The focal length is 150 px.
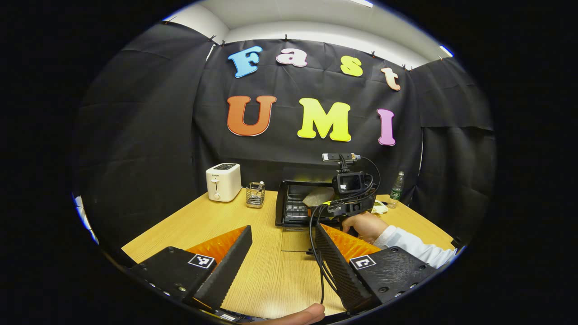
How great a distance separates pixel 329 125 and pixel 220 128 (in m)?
0.698

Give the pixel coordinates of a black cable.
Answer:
[316,257]

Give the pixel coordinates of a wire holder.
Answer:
[255,195]

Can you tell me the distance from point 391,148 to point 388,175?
229 millimetres

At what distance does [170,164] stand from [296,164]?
0.778 m

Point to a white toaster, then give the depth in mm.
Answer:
(223, 181), 574 mm

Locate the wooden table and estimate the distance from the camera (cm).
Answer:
(203, 225), 39.2 cm

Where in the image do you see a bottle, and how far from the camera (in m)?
(396,189), 0.559 m

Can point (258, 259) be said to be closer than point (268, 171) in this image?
Yes

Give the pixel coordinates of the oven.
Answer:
(289,203)

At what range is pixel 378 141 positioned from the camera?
33.17 inches

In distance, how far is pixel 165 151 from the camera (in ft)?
1.985

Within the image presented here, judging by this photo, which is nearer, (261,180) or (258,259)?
(258,259)

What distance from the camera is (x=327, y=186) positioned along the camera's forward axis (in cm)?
42.1

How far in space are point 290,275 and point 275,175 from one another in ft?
2.198

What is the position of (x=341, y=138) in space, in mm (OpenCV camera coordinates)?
(343, -197, 860)

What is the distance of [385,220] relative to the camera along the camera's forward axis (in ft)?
1.555

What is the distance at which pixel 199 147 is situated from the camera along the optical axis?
0.845 m

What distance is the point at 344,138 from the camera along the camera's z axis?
860 mm

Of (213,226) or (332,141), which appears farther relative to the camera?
(332,141)

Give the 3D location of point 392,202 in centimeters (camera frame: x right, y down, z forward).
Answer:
(54.1, 21.6, 57.8)

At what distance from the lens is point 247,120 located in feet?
2.731

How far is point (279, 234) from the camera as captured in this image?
0.415m
